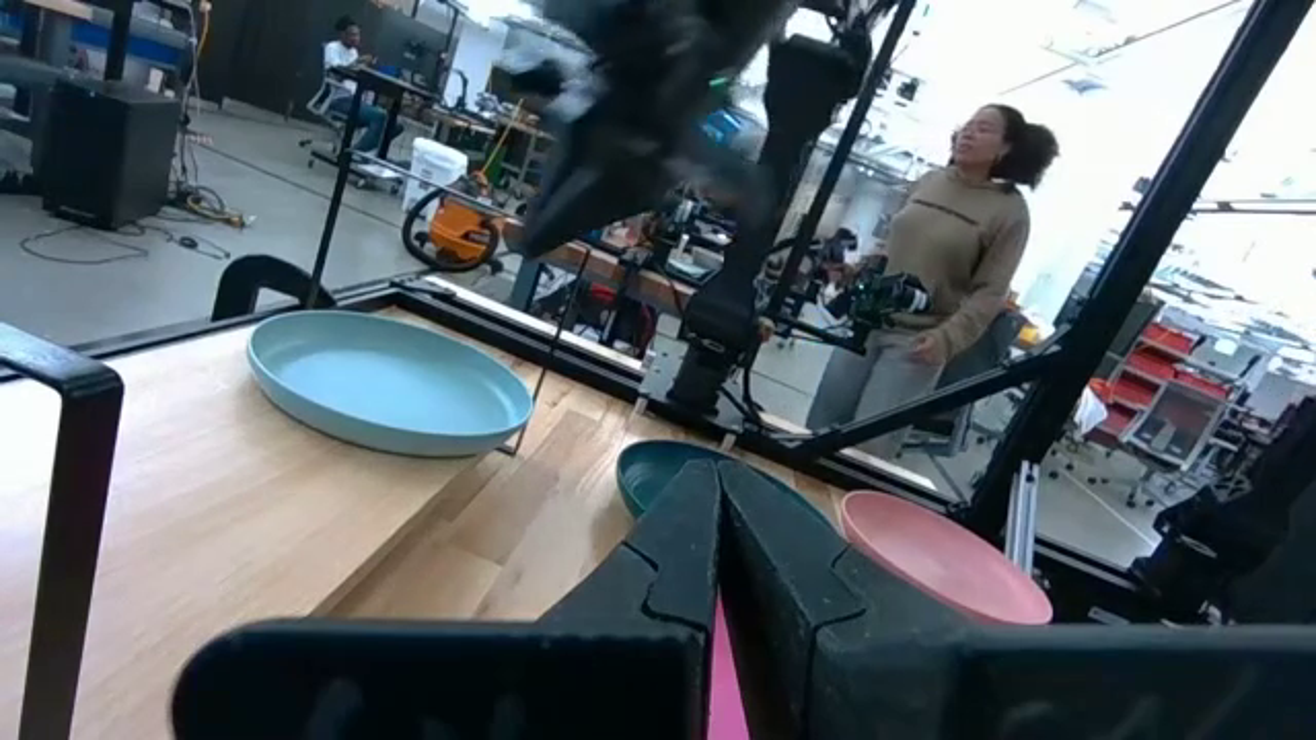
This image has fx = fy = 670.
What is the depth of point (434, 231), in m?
4.713
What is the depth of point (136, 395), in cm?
38.0
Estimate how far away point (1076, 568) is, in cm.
78.1
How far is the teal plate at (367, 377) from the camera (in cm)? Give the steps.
Physical span: about 18.2 cm
Edge pixels: (249, 350), (527, 420)
Apparent span = sqrt((527 - 249)^2 + (420 - 350)^2) = 287 px
Depth = focal length * physical span / apparent span = 670 * 18.2 / 287 = 42.5 cm
